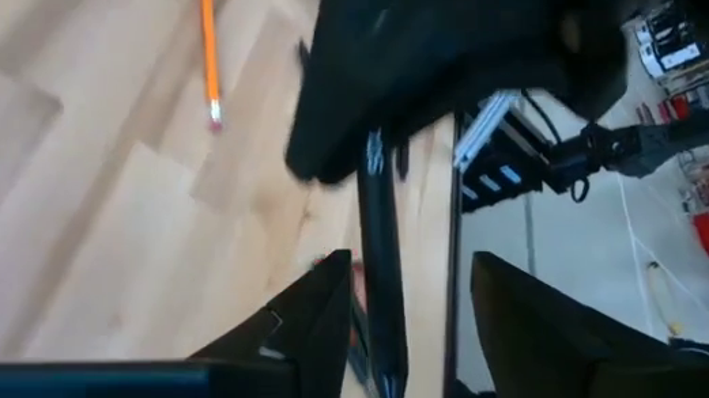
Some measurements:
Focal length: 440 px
deeper object, point (286, 375) vs point (478, 370) ... point (478, 370)
point (641, 311) depth estimate (mm) ... 3264
deeper object, point (645, 193) vs point (138, 37) ... point (645, 193)
camera depth of point (174, 95) (mm) ... 319
range to point (625, 167) (mm) ... 622
est. distance point (625, 167) to point (645, 193) (mm) ... 4565
